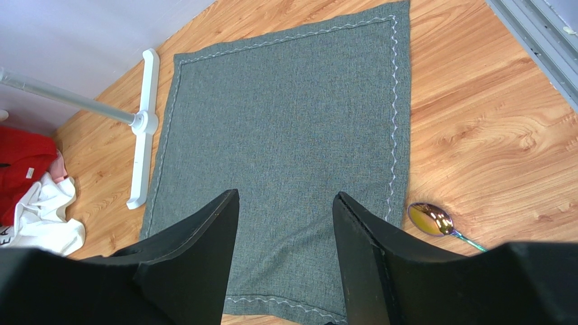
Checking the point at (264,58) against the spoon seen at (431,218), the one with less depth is the spoon seen at (431,218).
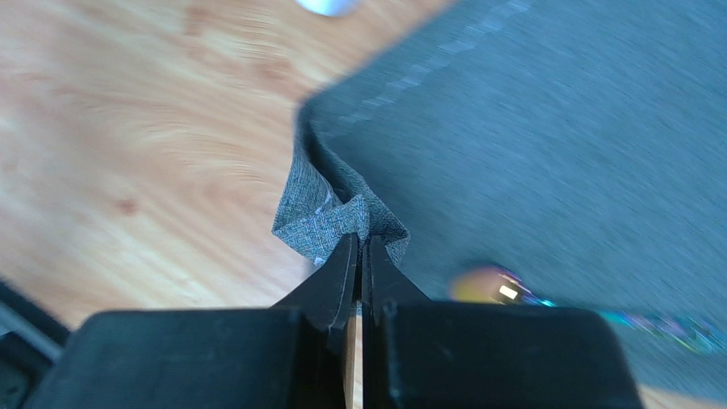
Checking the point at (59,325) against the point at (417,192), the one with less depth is the point at (417,192).
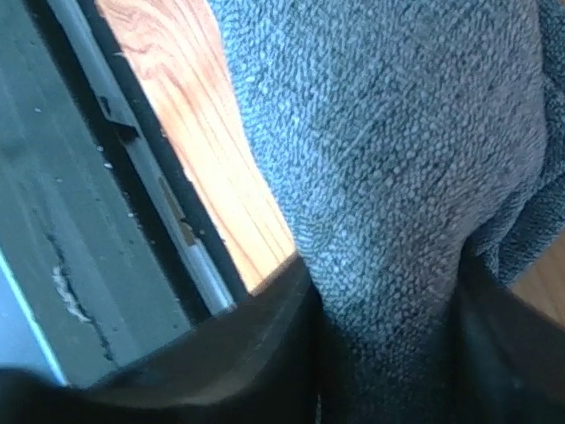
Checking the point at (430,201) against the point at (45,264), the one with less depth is the point at (430,201).
